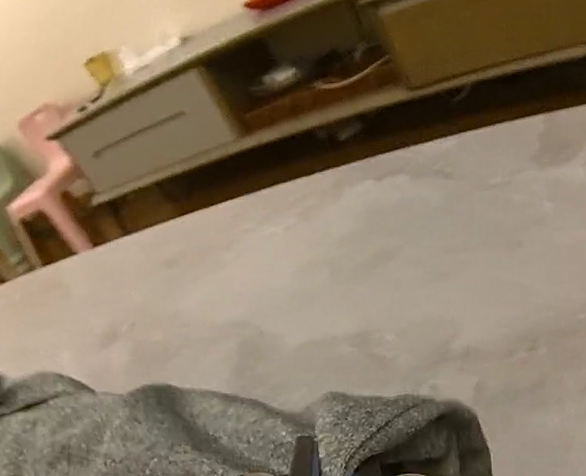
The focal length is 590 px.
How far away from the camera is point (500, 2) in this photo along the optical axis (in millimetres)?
1128

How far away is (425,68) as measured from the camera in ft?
4.16

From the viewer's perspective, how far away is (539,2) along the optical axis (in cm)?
109.7

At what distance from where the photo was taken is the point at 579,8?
3.518ft

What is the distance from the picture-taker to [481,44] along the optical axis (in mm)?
1193
